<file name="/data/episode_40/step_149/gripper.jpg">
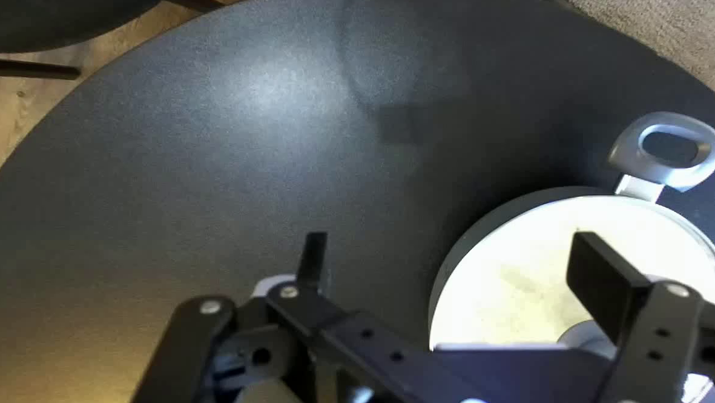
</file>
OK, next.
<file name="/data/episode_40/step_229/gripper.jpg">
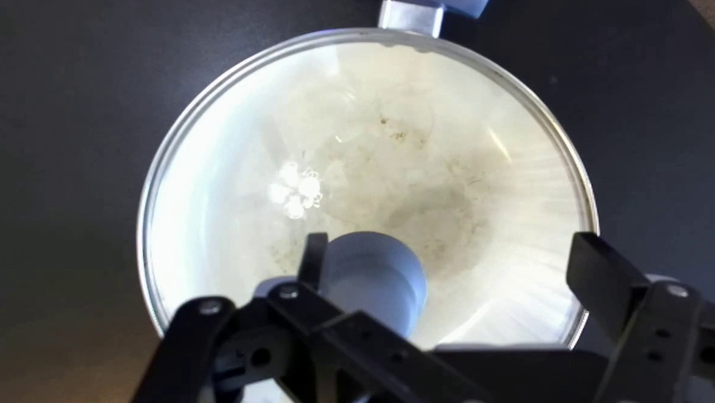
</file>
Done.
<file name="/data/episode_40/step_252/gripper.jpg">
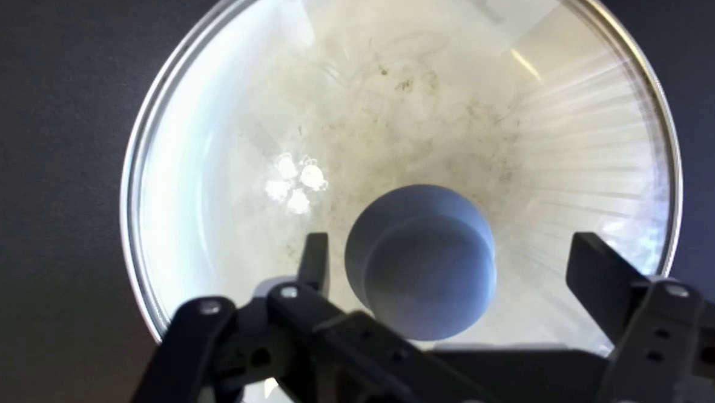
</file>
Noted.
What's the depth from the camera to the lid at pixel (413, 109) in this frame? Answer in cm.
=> around 27.4 cm
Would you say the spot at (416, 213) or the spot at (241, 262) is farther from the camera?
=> the spot at (241, 262)
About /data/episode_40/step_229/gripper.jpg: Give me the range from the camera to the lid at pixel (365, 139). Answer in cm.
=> around 31.5 cm
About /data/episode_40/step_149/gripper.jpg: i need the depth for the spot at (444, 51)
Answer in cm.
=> around 40.8 cm
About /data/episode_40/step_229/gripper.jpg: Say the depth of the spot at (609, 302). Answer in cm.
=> around 13.2 cm
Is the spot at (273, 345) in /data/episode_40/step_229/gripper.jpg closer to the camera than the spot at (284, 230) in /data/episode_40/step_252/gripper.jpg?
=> yes
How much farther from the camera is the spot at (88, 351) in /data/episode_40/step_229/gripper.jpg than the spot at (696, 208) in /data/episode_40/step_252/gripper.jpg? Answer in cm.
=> 7.4 cm
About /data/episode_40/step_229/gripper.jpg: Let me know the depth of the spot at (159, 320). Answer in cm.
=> around 27.8 cm
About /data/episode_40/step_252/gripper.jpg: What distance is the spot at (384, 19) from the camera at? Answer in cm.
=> around 25.6 cm
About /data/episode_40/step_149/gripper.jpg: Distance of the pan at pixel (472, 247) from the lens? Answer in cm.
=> around 38.6 cm
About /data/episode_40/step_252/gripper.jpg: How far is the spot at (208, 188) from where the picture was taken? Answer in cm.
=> around 25.9 cm
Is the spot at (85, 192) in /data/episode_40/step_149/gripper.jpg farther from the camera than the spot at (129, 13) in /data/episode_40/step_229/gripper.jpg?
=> yes
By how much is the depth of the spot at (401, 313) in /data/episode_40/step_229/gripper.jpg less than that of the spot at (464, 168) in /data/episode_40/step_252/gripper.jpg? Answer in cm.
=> 8.0 cm
